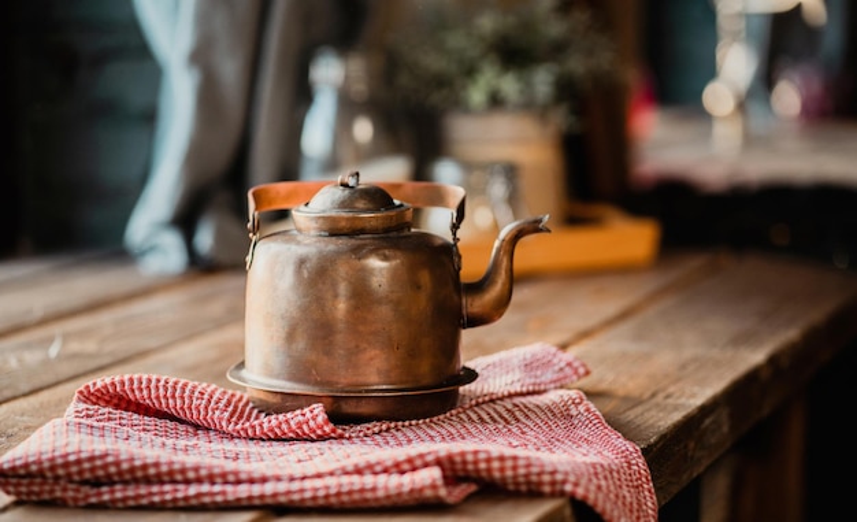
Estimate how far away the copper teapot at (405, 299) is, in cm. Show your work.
Endpoints: (248, 231), (548, 231)
Actual size ≈ 23.3 cm
Size in pixels = 548 - 248 = 300 px
Focal length ≈ 1260 px
Distance = focal length × actual size / size in pixels = 1260 × 23.3 / 300 = 97.9 cm
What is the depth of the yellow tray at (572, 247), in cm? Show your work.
Endpoints: (459, 248), (660, 230)
Actual size ≈ 31.9 cm
Size in pixels = √((660 - 459)² + (248 - 230)²) = 202 px
Distance = focal length × actual size / size in pixels = 1260 × 31.9 / 202 = 199.0 cm
